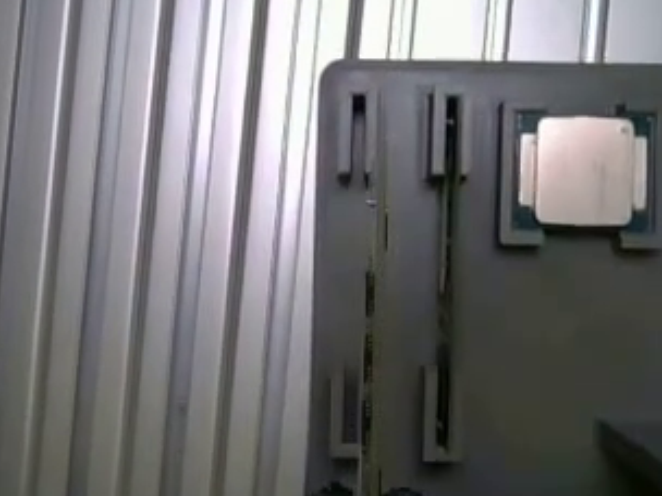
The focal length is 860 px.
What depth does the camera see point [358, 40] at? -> 36.2 cm
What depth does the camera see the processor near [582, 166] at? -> 33.4 cm
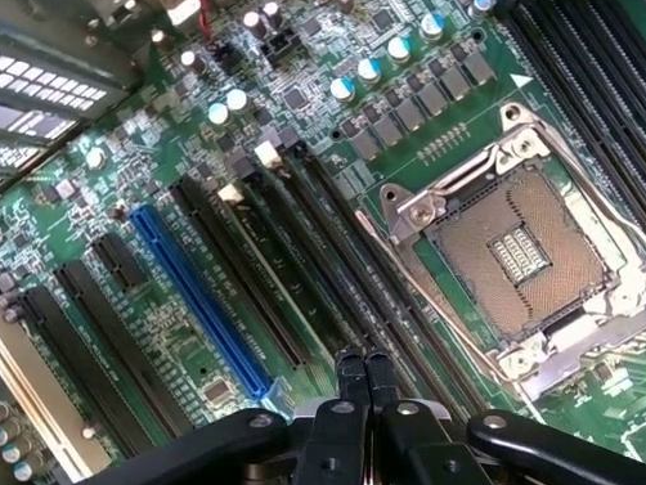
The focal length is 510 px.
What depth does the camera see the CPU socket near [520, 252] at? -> 19.7 cm
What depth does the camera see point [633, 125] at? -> 18.8 cm
